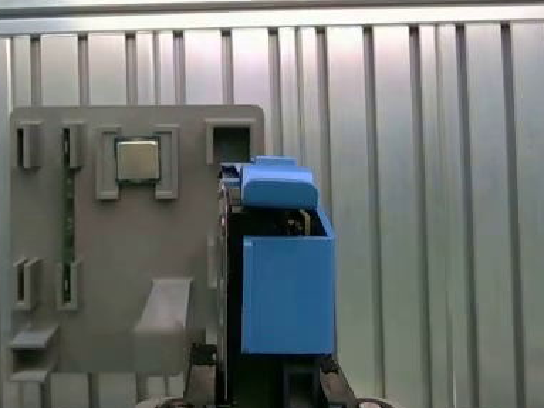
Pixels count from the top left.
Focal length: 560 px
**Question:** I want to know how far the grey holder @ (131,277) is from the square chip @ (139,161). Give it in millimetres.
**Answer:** 96 millimetres.

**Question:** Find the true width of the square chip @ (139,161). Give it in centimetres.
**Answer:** 3.2 centimetres.

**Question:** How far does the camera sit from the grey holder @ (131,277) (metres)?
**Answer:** 0.454 metres.

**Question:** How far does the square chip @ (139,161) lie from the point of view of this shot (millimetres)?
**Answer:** 443 millimetres.

